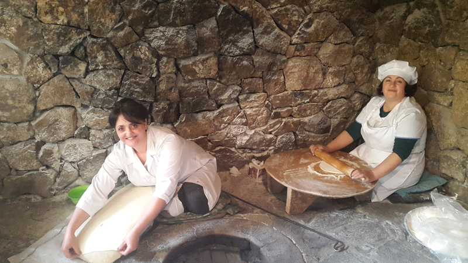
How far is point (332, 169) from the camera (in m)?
2.49
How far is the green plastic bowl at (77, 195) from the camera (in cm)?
263.1
